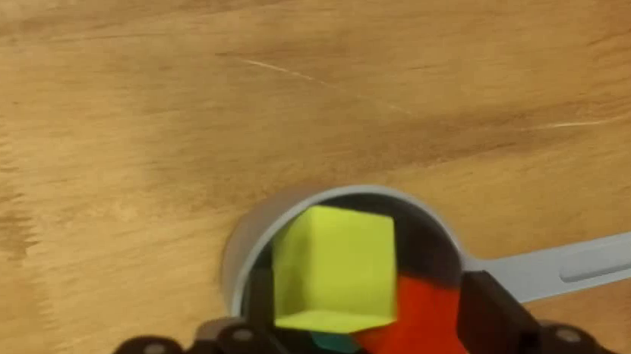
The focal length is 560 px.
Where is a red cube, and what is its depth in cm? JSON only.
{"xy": [423, 325], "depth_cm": 17.8}
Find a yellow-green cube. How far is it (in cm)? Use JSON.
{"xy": [342, 270], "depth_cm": 17.0}
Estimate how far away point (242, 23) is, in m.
0.218
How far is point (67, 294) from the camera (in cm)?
22.3
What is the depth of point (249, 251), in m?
0.179
